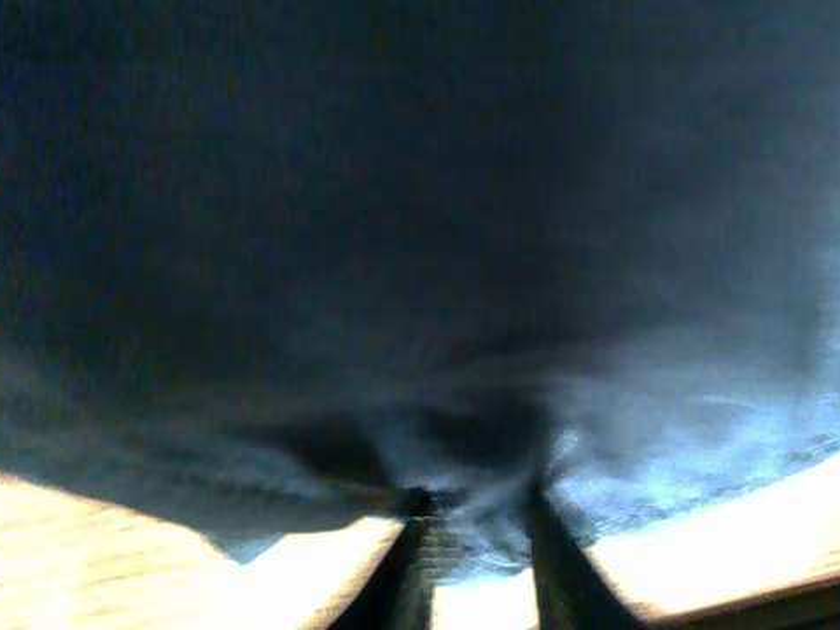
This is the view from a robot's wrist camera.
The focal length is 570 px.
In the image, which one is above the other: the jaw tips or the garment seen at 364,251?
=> The garment seen at 364,251
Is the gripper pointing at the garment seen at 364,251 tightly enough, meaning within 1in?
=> No
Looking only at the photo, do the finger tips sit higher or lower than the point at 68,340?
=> Lower
